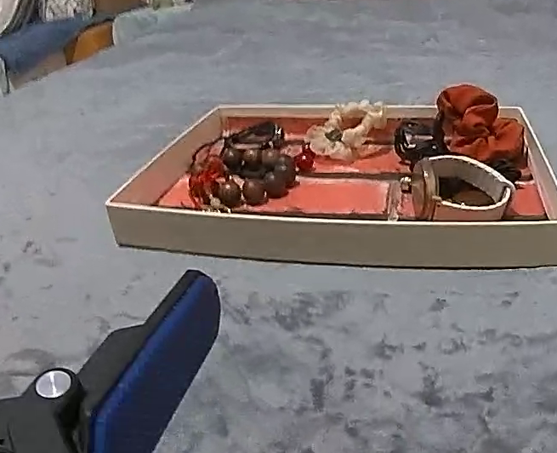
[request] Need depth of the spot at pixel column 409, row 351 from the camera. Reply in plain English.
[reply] The depth of the spot at pixel column 409, row 351 is 276 millimetres.
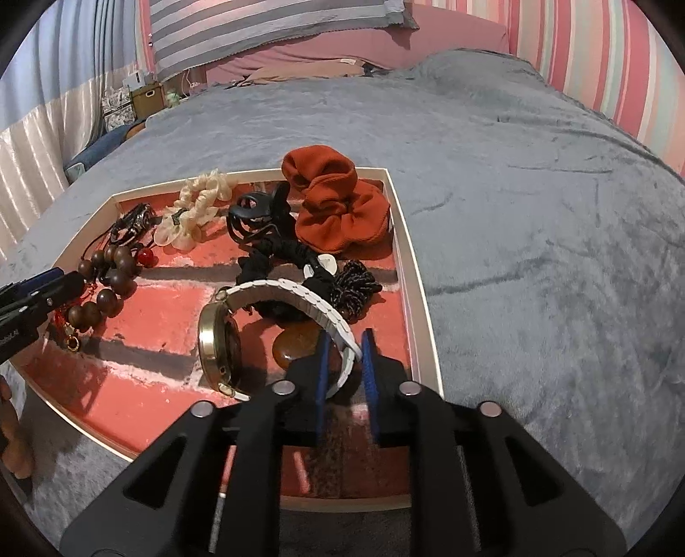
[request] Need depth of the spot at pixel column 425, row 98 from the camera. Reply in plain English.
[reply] The depth of the spot at pixel column 425, row 98 is 652 millimetres.
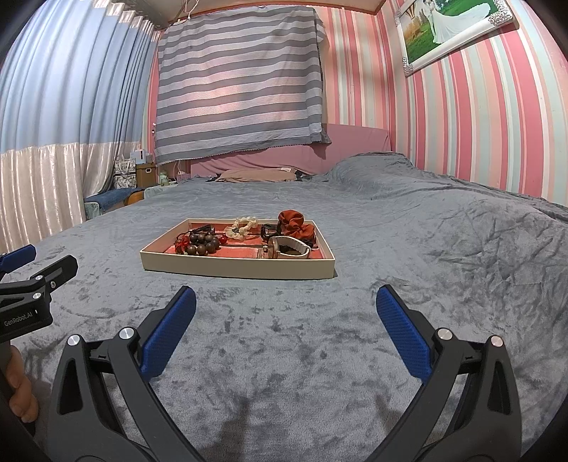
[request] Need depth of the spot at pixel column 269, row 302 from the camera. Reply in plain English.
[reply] The depth of the spot at pixel column 269, row 302 is 281 millimetres.
